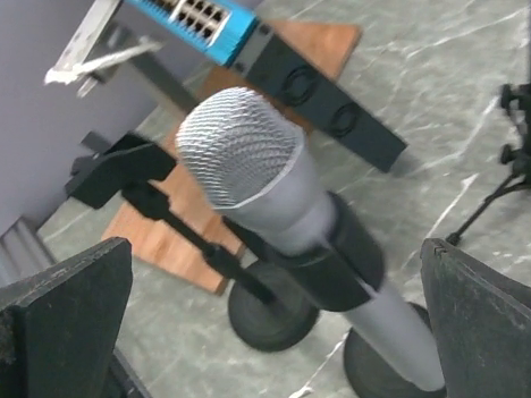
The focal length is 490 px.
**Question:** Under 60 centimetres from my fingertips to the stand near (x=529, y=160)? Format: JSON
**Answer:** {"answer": true}

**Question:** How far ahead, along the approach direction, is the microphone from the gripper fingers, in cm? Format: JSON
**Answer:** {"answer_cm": 4.9}

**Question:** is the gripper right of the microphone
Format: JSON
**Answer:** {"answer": true}

